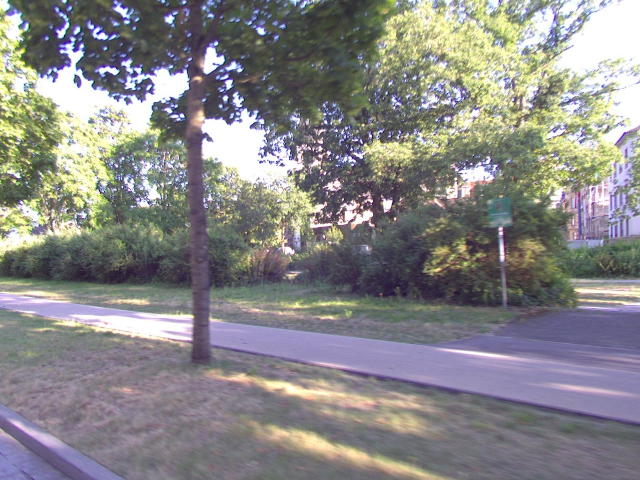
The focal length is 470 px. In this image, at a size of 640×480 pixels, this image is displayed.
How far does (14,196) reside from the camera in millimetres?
12095

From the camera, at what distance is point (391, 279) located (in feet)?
36.4

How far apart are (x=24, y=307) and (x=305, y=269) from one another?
862 cm

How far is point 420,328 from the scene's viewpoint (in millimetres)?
7711

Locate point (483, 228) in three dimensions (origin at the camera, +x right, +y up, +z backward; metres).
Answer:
(3.07, 0.21, -9.16)

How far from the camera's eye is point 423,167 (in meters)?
35.4

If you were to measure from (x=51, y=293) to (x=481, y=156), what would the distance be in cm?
2376

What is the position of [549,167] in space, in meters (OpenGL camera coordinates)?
(14.31, 4.38, -30.74)

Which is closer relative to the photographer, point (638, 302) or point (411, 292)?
point (411, 292)

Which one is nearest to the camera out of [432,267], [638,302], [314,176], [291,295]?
[432,267]

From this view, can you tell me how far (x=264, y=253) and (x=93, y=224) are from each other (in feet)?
169

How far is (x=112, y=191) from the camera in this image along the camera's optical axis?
245 feet

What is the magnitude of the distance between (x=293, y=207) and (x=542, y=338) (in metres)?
60.4

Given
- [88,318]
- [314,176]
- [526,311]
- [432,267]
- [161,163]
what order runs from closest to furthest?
1. [526,311]
2. [432,267]
3. [88,318]
4. [314,176]
5. [161,163]

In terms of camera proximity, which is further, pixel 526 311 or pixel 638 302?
pixel 638 302

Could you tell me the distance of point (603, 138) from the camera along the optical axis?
33.1 metres

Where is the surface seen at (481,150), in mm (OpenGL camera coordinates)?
(9403, 5087, -28523)

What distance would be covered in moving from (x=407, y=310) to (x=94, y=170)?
6001cm

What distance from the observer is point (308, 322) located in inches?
352

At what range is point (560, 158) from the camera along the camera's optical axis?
30077 mm

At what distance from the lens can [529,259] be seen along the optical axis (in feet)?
30.4

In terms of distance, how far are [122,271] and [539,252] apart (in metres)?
14.1

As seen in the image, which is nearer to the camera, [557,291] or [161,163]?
[557,291]
